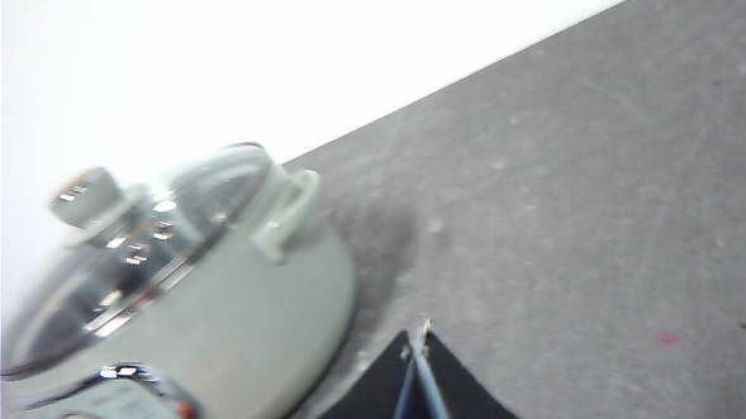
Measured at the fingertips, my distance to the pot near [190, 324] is 23.7 cm.
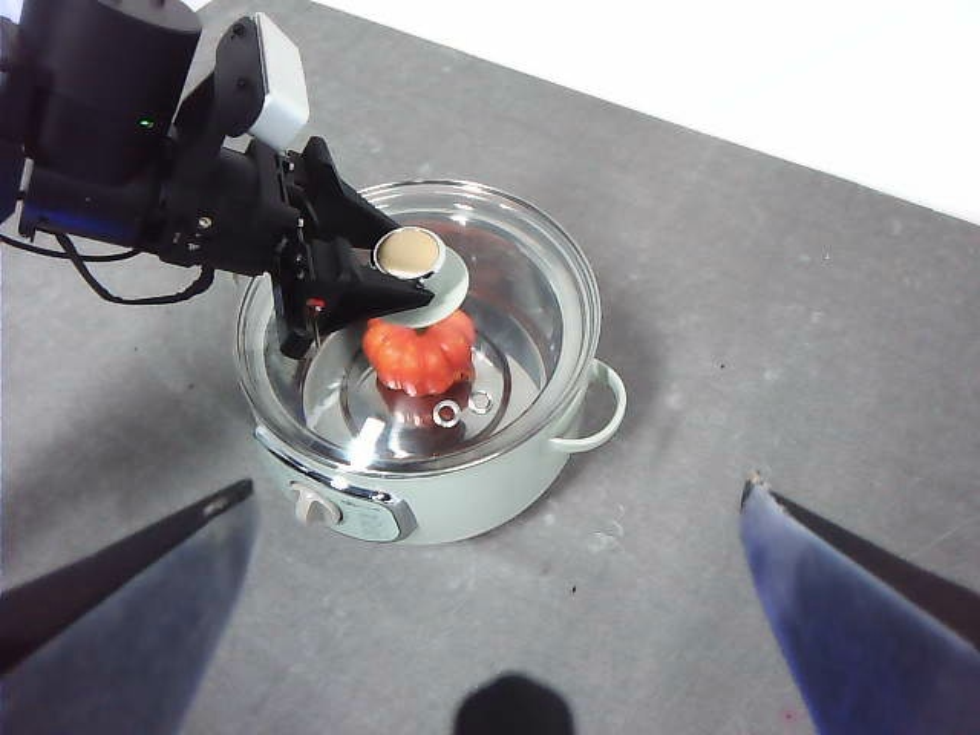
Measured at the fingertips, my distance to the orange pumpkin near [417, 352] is 34.9 cm.
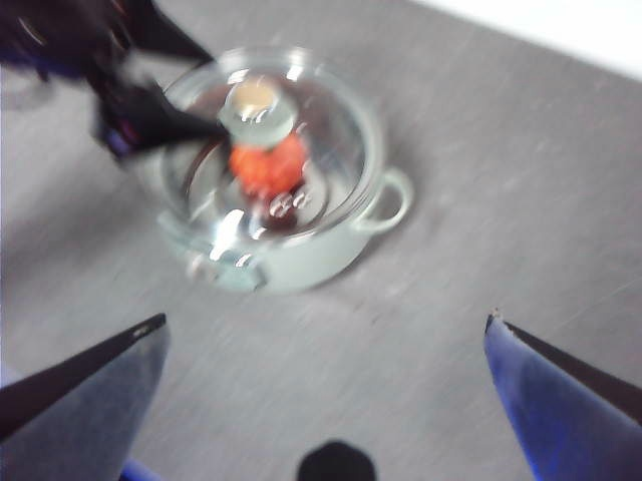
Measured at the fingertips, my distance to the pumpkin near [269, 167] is 34.6 cm.
